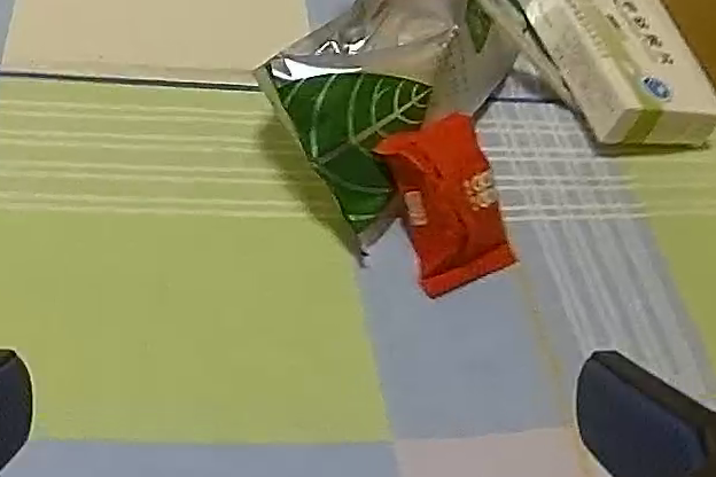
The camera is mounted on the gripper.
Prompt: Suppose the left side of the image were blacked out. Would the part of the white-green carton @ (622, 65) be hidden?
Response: no

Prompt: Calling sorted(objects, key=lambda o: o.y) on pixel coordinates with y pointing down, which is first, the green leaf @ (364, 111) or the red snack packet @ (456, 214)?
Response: the green leaf

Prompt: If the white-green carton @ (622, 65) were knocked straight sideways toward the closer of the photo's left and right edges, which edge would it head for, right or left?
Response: right

